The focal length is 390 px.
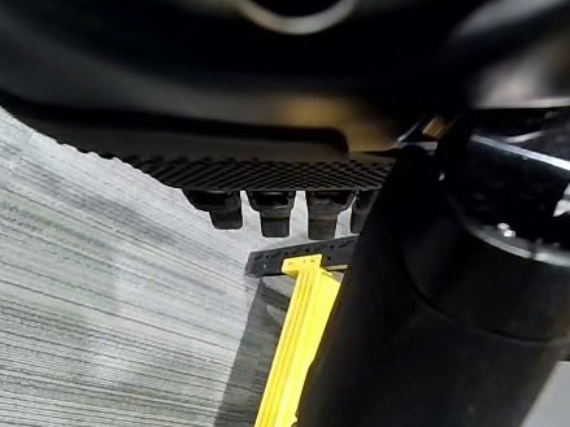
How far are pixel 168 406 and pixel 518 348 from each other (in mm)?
670

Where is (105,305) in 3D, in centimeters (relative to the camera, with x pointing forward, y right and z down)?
(58.5, -26.5, 13.8)

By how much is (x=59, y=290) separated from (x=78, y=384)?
0.450 ft

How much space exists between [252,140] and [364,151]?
0.018 metres

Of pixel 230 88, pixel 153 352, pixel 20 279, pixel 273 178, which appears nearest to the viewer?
pixel 230 88

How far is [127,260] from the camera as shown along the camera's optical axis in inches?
24.11

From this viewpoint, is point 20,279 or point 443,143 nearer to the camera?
point 443,143

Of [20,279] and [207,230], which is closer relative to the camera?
[20,279]

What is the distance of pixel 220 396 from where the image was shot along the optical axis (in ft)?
2.199

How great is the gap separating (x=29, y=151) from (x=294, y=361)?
0.463m

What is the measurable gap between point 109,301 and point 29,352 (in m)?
0.115

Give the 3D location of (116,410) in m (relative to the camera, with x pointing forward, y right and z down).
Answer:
(0.571, -0.253, 0.295)

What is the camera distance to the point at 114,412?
22.41 inches

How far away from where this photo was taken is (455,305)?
57 mm

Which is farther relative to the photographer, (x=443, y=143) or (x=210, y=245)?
(x=210, y=245)

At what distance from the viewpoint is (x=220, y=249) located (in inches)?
27.93

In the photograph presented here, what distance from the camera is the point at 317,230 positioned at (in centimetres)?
19.5

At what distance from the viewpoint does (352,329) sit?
0.231 ft

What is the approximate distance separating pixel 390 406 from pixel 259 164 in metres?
0.053

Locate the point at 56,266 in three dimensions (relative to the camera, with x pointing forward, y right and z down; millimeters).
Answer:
(557, -316, 76)

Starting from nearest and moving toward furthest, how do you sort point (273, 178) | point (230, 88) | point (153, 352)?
1. point (230, 88)
2. point (273, 178)
3. point (153, 352)

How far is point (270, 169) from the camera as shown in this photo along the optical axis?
8.9cm

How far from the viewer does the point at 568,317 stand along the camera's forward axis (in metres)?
0.056
